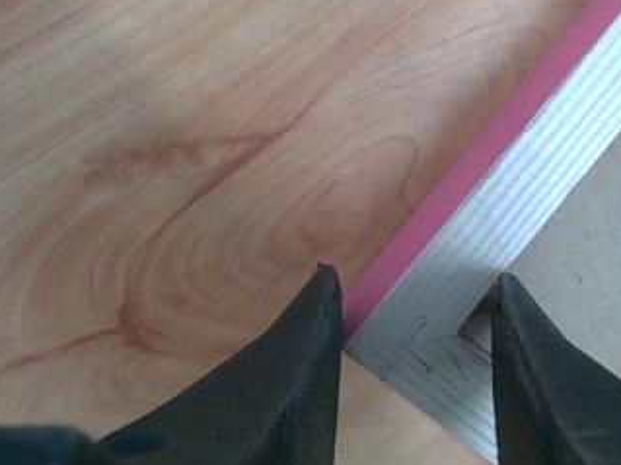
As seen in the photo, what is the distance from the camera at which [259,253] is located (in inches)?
6.14

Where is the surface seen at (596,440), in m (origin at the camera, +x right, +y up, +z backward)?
(0.025, -0.018, -0.073)

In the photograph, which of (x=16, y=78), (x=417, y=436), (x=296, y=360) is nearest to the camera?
(x=296, y=360)

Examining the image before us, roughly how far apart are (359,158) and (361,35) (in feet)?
0.073

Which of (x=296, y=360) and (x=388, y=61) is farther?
(x=388, y=61)

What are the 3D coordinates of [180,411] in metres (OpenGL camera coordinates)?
(-0.013, -0.018, -0.088)

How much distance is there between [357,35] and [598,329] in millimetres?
73

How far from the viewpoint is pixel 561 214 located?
154 millimetres

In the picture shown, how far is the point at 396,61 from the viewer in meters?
0.151

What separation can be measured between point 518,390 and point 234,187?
74 mm

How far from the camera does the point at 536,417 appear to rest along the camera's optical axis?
0.272ft

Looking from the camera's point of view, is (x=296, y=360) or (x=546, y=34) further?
(x=546, y=34)

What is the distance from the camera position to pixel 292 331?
0.112 meters

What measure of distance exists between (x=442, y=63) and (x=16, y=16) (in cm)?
7.3

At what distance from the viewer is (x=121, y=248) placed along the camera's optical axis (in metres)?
0.154

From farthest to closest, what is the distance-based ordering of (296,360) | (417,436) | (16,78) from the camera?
(417,436) → (16,78) → (296,360)

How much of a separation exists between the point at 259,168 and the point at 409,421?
0.057 meters

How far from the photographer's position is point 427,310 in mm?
149

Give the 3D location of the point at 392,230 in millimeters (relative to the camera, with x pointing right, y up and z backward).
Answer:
(16, 0, -158)

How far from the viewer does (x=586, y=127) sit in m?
0.144

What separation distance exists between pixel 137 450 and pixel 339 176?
89mm

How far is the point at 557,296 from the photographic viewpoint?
15.7 cm

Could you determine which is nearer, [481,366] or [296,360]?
[296,360]
